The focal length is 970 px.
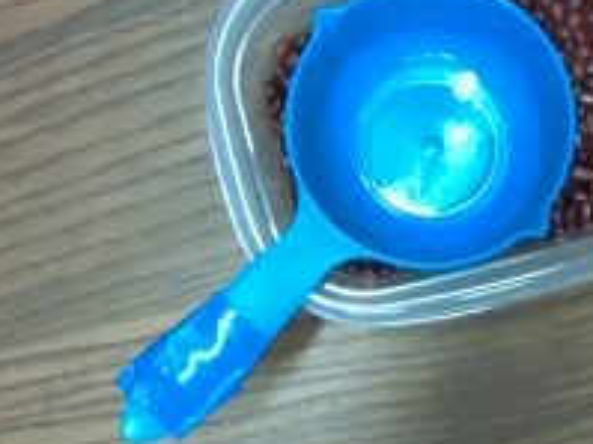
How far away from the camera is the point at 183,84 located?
1.251 feet

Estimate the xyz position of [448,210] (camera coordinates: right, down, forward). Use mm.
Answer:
(50, -4, 311)

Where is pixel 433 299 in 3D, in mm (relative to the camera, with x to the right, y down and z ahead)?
(43, 24, 294)

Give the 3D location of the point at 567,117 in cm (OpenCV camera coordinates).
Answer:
(8.3, -3.2, 29.0)

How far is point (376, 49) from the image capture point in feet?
1.034

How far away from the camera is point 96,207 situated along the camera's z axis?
1.259 ft

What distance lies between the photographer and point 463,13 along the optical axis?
30.3 cm

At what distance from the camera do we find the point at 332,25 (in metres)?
0.299

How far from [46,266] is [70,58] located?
0.078m

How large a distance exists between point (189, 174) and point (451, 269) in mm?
129

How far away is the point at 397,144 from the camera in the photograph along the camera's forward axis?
1.052ft

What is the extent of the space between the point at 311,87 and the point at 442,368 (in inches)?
4.82

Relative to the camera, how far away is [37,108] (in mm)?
388

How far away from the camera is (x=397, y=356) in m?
0.365

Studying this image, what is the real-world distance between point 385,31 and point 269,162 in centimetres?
5.5

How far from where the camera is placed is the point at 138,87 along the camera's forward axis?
0.383m
